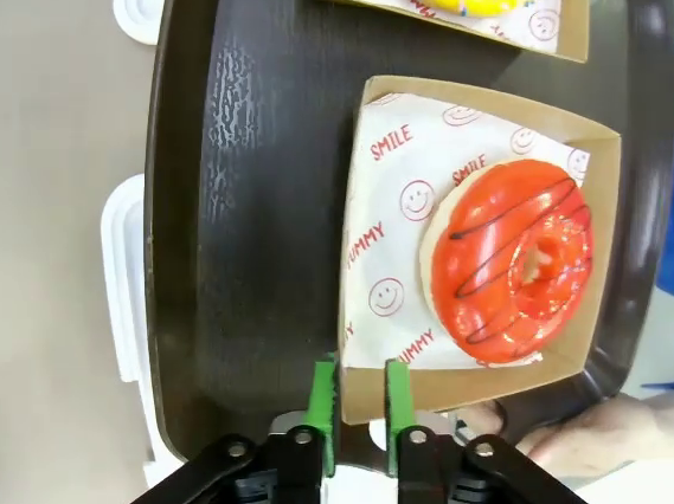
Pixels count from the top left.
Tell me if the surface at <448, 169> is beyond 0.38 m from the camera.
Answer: no
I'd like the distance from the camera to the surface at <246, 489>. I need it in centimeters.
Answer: 9.2 cm
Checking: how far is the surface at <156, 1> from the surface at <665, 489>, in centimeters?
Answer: 145.2 cm
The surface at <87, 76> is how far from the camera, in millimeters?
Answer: 305 mm
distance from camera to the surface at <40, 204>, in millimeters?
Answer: 319 mm
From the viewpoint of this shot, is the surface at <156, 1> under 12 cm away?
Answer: no
